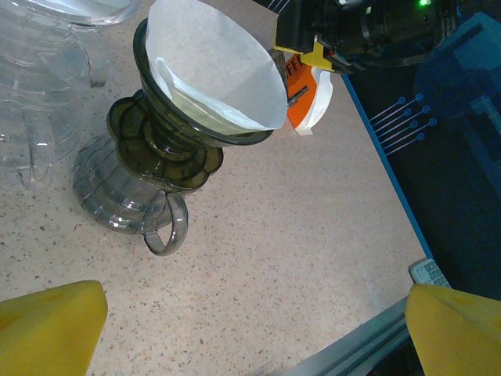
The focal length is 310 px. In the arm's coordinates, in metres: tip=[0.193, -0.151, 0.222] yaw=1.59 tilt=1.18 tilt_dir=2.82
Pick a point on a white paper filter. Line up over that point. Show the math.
White paper filter: pixel (220, 63)
Where the gripper would land: (82, 351)
Error right in the image ≈ 0.004 m
Error up in the image ≈ 0.181 m
Image right, in the arm's axes = (cos(yaw), sin(yaw)) = (cos(1.59), sin(1.59)) = (-0.019, 1.000)
Image up, in the arm's axes = (-sin(yaw), cos(yaw)) = (-1.000, -0.019)
Move = error right * image right + error up * image up = 0.004 * (-0.019, 1.000) + 0.181 * (-1.000, -0.019) = (-0.181, 0.001) m
New position = tip + move = (0.193, -0.151) + (-0.181, 0.001) = (0.012, -0.150) m
Distance to move = sqrt((-0.181)^2 + 0.001^2) = 0.181 m
Lined up to begin with (within 0.02 m)? 0.181 >= 0.02, so no
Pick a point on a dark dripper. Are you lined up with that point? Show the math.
Dark dripper: pixel (161, 133)
Where the gripper would land: (82, 351)
Error right in the image ≈ -0.015 m (measured parallel to the ground, though from here the point appears right of the landing spot)
Error up in the image ≈ 0.127 m
Image right, in the arm's axes = (cos(yaw), sin(yaw)) = (cos(1.59), sin(1.59)) = (-0.019, 1.000)
Image up, in the arm's axes = (-sin(yaw), cos(yaw)) = (-1.000, -0.019)
Move = error right * image right + error up * image up = -0.015 * (-0.019, 1.000) + 0.127 * (-1.000, -0.019) = (-0.127, -0.017) m
New position = tip + move = (0.193, -0.151) + (-0.127, -0.017) = (0.066, -0.168) m
Distance to move = sqrt((-0.127)^2 + (-0.017)^2) = 0.128 m
Lined up (within 0.02 m)? 0.128 >= 0.02, so no
